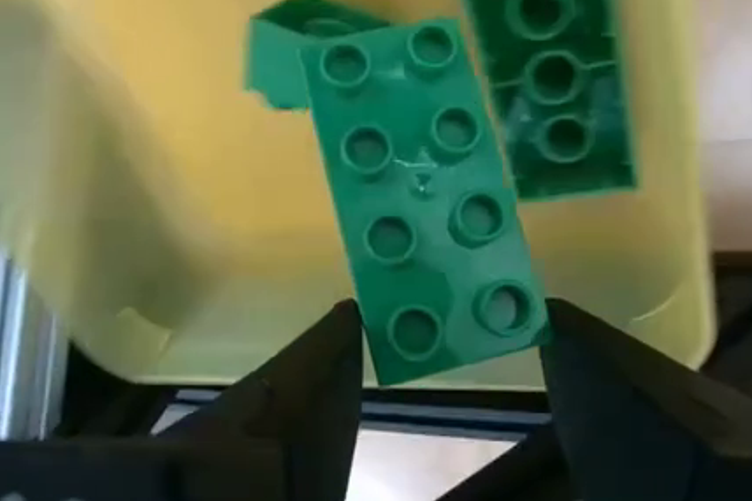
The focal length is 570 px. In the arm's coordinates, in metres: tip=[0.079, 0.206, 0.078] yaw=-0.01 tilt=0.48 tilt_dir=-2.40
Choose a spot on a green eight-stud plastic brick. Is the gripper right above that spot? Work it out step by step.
Green eight-stud plastic brick: pixel (417, 188)
Where the gripper would land: (448, 323)
Error right in the picture ≈ -0.010 m
Error up in the picture ≈ 0.024 m
Picture right, in the arm's axes = (cos(yaw), sin(yaw)) = (cos(-0.01), sin(-0.01)) = (1.000, -0.010)
Picture up, in the arm's axes = (-sin(yaw), cos(yaw)) = (0.010, 1.000)
Move = error right × picture right + error up × picture up = -0.010 × (1.000, -0.010) + 0.024 × (0.010, 1.000) = (-0.010, 0.024) m
Goal = tip + move = (0.079, 0.206) + (-0.010, 0.024) = (0.069, 0.230) m
Length of the move = √((-0.010)² + 0.024²) = 0.026 m
Lined up (within 0.02 m)? 0.026 ≥ 0.02, so no
